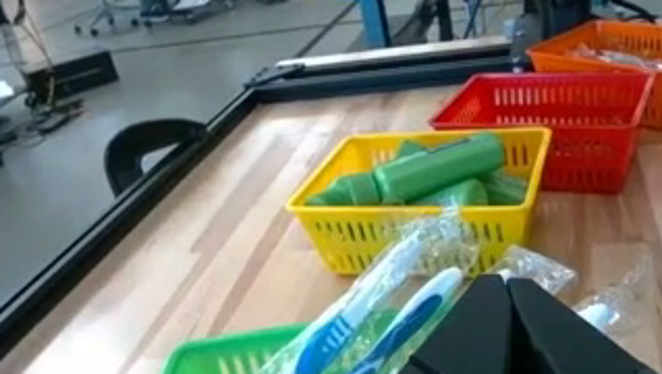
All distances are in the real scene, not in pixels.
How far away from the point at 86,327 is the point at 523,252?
31.1cm

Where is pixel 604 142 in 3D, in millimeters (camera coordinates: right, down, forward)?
(190, -31, 444)

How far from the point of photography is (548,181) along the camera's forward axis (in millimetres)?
479

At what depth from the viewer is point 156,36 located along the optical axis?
4.63 meters

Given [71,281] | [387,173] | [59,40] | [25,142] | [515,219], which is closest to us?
[515,219]

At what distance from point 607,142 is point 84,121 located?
380.9 cm

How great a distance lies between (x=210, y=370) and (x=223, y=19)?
4.40 meters

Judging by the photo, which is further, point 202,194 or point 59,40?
point 59,40

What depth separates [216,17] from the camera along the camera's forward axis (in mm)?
4539

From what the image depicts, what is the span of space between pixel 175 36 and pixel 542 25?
413.1cm

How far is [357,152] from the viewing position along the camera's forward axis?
0.50 metres

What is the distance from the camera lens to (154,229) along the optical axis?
58.8 centimetres

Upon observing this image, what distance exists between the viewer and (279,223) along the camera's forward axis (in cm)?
54.4

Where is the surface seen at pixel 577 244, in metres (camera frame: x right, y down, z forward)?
(0.160, 0.037, 0.417)

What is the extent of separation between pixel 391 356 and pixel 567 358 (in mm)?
213

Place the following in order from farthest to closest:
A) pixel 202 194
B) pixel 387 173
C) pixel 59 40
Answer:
1. pixel 59 40
2. pixel 202 194
3. pixel 387 173

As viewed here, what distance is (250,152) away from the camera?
708 millimetres

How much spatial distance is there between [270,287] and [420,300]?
0.621ft

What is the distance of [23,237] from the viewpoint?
2797 millimetres

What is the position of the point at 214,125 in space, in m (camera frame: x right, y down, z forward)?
(-0.121, -0.065, 0.755)

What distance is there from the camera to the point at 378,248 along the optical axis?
415 mm

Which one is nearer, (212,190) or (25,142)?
(212,190)

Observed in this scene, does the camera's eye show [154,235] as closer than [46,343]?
No
